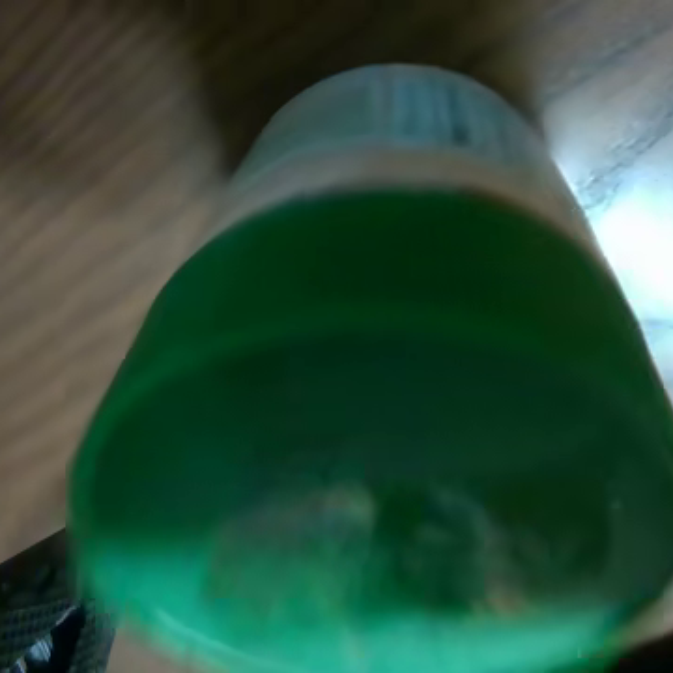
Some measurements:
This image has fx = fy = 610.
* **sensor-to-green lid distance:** 65 millimetres.
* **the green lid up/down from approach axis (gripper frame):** 24 millimetres up.
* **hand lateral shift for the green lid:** 10 millimetres to the left.
